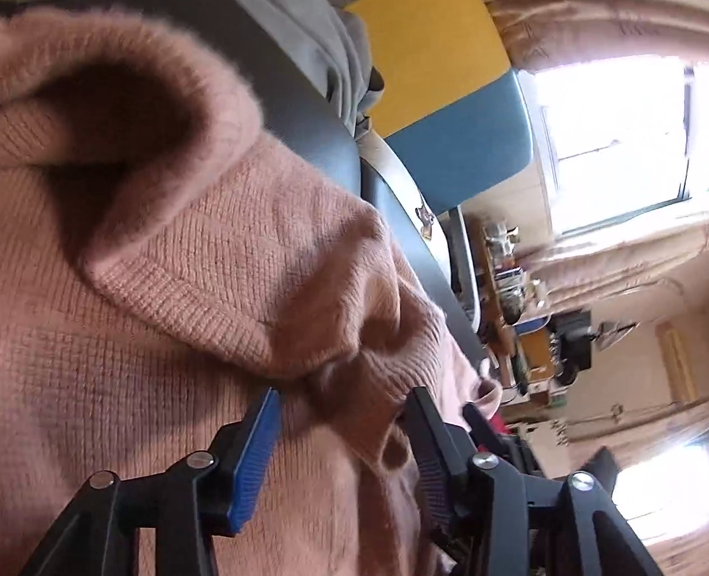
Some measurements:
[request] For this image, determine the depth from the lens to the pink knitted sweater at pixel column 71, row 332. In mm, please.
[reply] approximately 91 mm
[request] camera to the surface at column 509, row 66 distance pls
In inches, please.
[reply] approximately 30.5 in
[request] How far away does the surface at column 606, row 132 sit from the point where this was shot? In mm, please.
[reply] approximately 1156 mm
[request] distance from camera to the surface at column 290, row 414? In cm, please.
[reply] approximately 16.5 cm
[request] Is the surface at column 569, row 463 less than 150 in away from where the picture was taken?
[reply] yes
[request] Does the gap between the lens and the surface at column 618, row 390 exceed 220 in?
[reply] no
